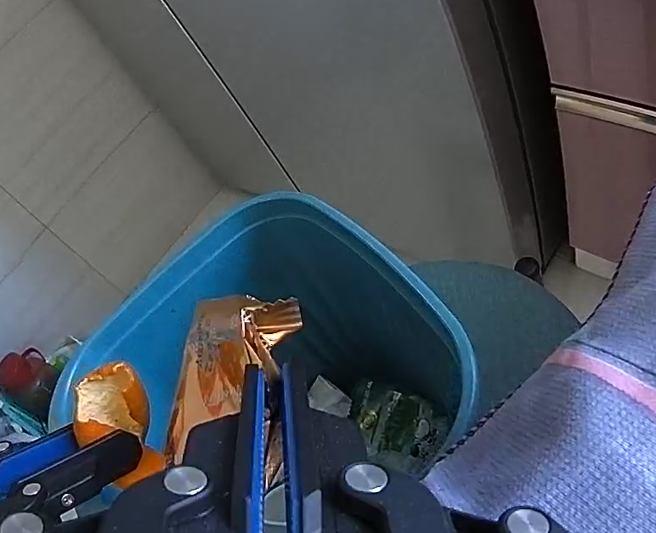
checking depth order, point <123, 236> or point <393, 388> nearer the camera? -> point <393, 388>
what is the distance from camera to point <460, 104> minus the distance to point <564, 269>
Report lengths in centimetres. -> -29.6cm
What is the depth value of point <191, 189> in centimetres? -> 142.0cm
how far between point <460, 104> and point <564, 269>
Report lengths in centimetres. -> 44.1cm
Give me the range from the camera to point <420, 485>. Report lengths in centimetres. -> 7.8cm
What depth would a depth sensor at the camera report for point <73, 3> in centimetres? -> 99.1cm
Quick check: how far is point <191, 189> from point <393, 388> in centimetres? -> 121.9cm
